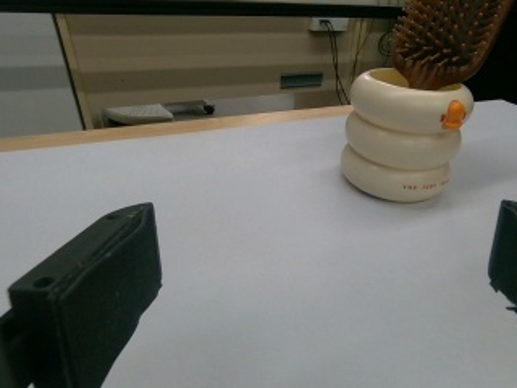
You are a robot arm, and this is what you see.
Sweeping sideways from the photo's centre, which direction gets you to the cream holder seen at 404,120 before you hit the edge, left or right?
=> right
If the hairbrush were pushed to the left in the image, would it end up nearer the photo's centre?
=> yes
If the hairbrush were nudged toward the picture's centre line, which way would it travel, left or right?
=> left
